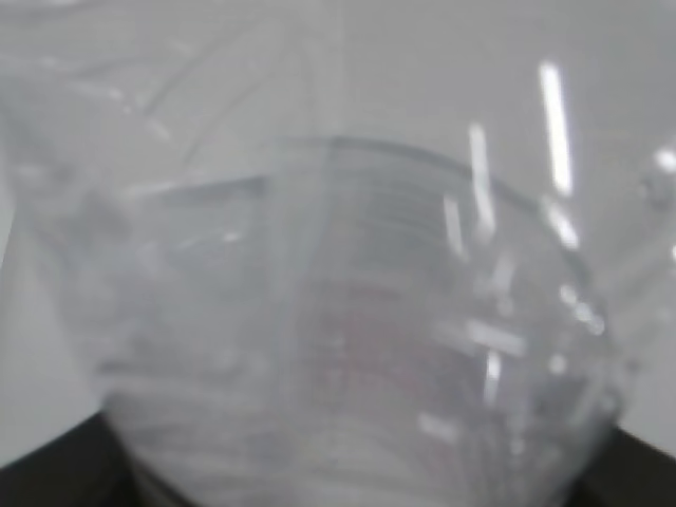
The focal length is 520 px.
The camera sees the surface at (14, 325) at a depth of 43.4 centimeters.
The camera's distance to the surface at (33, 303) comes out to 43.9 centimeters.
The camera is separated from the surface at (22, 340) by 43.0 centimeters.
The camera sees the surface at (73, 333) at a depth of 42.6 centimeters.
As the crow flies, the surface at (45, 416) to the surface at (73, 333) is 6.6 centimeters.
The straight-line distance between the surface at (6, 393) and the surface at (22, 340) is 4.2 centimeters.
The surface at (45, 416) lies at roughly 41.1 centimeters from the camera.
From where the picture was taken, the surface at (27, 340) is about 43.0 centimeters away.
